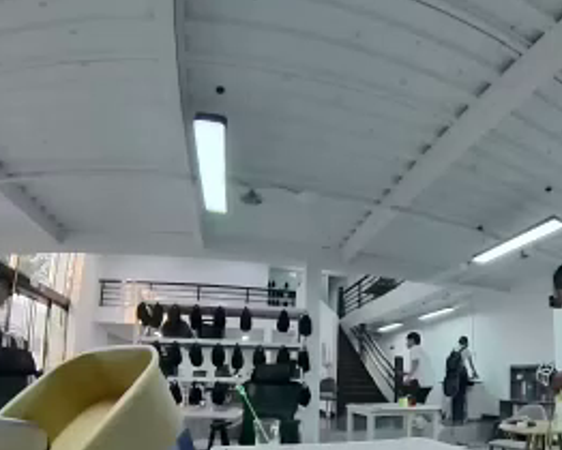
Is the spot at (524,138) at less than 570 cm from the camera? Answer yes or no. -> yes
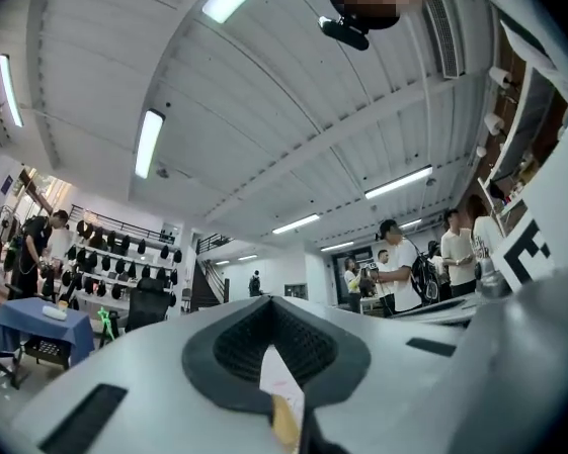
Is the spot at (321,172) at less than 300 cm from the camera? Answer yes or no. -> yes
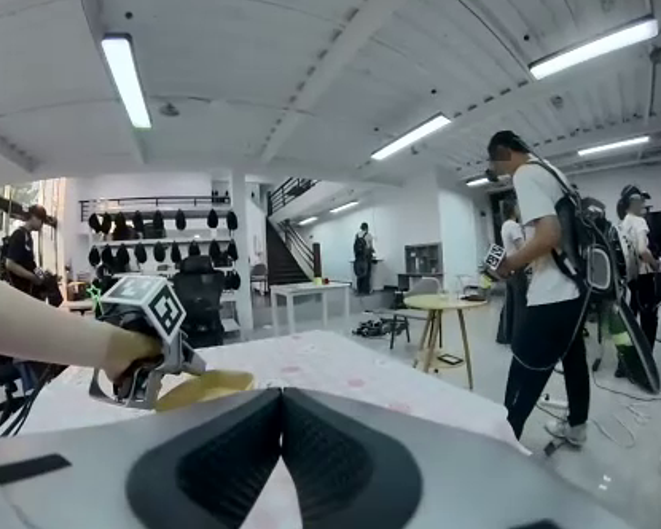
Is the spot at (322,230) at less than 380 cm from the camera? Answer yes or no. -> no
